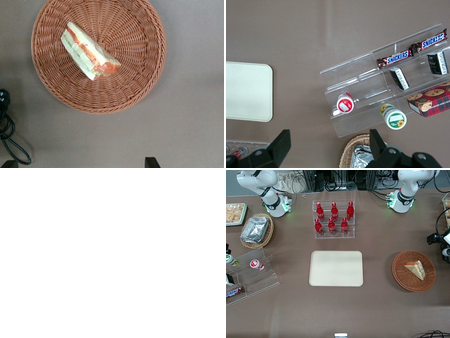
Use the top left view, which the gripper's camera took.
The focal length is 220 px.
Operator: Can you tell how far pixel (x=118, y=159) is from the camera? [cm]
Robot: 62.0 centimeters
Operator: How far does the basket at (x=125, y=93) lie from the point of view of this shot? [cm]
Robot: 52.5 centimeters
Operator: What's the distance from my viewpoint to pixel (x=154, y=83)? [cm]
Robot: 48.9 centimeters
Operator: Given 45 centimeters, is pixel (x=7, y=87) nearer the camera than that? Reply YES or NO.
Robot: NO
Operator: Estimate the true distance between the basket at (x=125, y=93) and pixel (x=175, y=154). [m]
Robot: 0.241 meters
